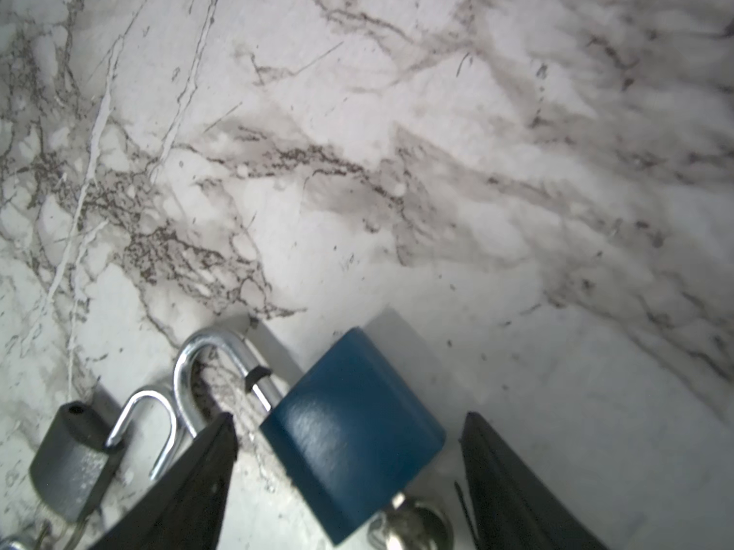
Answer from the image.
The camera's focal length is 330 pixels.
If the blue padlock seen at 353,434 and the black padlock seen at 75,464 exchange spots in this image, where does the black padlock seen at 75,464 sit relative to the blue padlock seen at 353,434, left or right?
Right.
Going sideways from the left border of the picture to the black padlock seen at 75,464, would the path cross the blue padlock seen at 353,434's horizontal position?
No.
